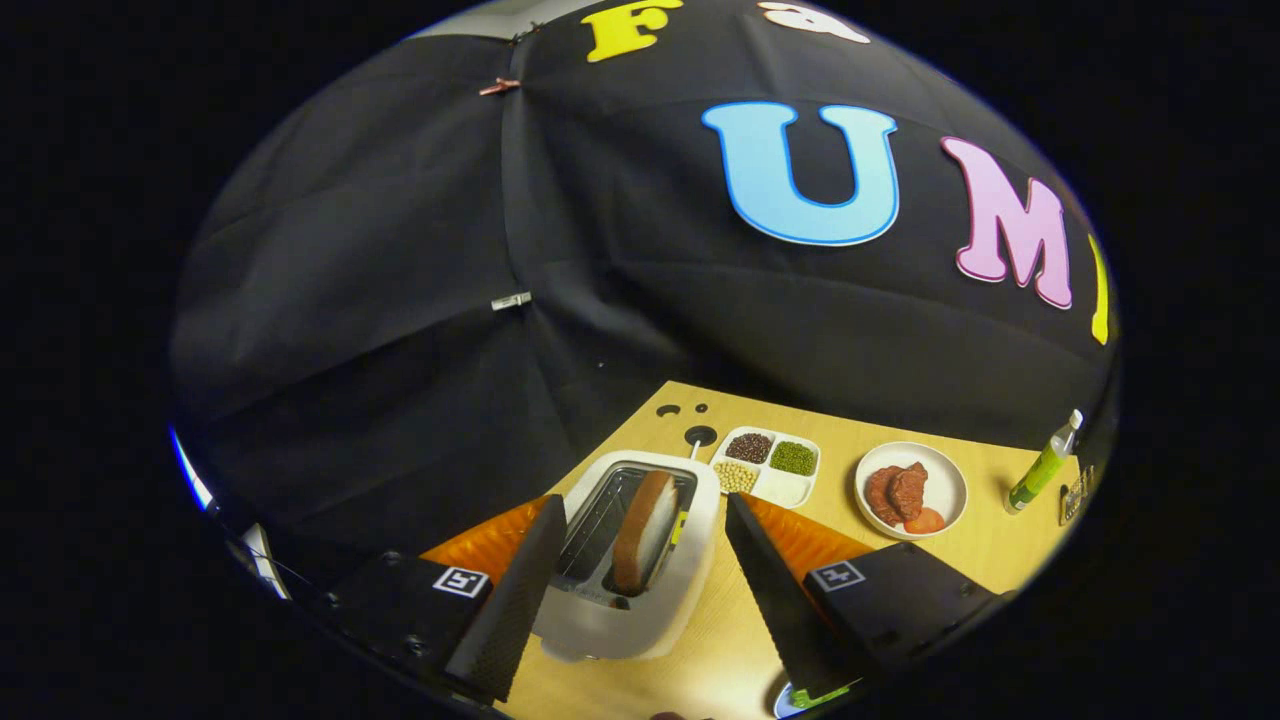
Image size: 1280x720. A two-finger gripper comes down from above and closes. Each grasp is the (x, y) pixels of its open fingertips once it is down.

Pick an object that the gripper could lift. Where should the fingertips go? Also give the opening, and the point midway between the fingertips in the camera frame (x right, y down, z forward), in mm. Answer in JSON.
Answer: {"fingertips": [[603, 525], [689, 552]], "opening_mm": 62, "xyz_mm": [-3, 119, 182]}

